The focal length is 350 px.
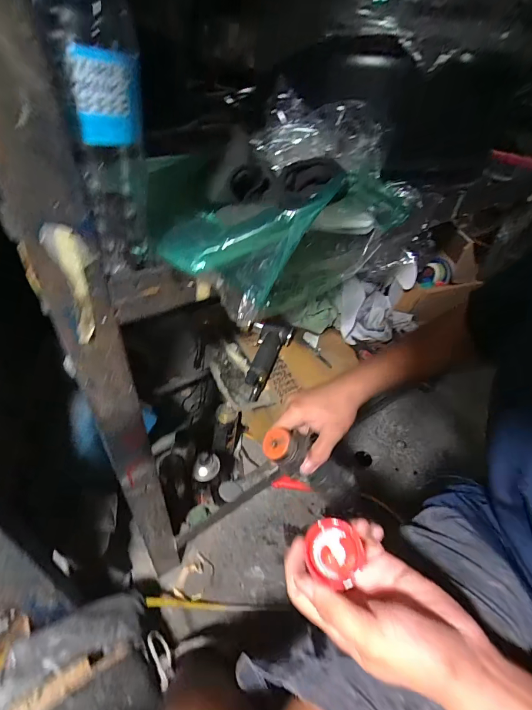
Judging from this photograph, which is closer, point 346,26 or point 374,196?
point 374,196

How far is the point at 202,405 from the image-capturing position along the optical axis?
104.4 centimetres

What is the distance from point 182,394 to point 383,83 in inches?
34.58

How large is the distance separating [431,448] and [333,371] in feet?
1.651

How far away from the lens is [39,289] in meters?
0.263

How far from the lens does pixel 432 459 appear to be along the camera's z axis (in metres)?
0.967

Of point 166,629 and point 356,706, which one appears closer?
point 356,706

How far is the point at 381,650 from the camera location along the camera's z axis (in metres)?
0.233

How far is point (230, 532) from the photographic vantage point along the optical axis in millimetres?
786

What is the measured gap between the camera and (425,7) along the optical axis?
1.378ft

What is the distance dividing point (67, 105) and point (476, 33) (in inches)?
20.27

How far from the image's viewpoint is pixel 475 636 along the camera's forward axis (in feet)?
0.811

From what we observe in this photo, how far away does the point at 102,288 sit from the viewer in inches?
11.40

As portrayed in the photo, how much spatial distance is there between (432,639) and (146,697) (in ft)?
1.420

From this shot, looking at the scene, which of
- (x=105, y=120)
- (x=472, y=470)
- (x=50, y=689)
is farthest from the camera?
(x=472, y=470)

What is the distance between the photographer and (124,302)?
1.011 ft

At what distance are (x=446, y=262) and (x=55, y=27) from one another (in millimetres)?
858

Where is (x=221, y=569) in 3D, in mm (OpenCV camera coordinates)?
(-92, 441, 724)

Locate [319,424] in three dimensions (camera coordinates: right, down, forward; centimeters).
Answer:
(6.6, 8.7, 43.8)

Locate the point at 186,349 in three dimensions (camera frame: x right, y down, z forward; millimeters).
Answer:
(-263, -18, 1160)

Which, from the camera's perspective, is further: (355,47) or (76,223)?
(355,47)

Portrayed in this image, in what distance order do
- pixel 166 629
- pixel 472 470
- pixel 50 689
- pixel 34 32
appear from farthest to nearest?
1. pixel 472 470
2. pixel 166 629
3. pixel 50 689
4. pixel 34 32

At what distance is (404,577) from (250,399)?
14.92 inches
